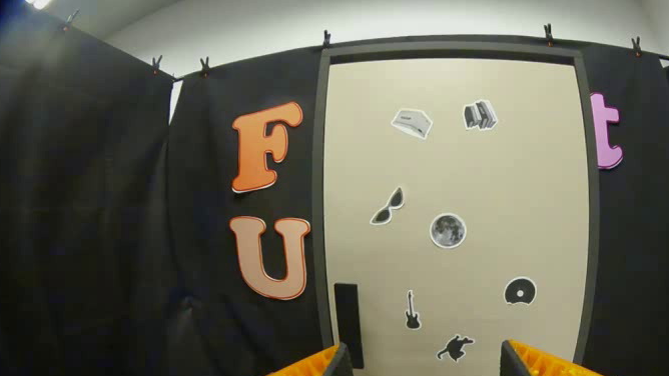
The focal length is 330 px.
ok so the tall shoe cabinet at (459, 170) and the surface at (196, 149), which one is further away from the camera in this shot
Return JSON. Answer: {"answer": "surface at (196, 149)"}
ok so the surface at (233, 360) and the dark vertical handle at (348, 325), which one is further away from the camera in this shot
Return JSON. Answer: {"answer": "surface at (233, 360)"}
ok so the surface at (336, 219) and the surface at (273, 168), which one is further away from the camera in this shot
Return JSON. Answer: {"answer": "surface at (273, 168)"}
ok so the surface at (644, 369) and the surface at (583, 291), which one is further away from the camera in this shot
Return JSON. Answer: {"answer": "surface at (644, 369)"}
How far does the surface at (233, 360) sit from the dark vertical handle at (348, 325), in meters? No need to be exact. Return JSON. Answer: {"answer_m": 0.82}
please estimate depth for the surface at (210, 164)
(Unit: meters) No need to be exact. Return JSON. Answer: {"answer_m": 1.12}
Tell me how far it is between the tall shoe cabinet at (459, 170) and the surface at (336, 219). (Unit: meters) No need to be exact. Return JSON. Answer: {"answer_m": 0.18}
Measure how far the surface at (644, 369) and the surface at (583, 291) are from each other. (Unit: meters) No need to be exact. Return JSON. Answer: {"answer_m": 0.91}
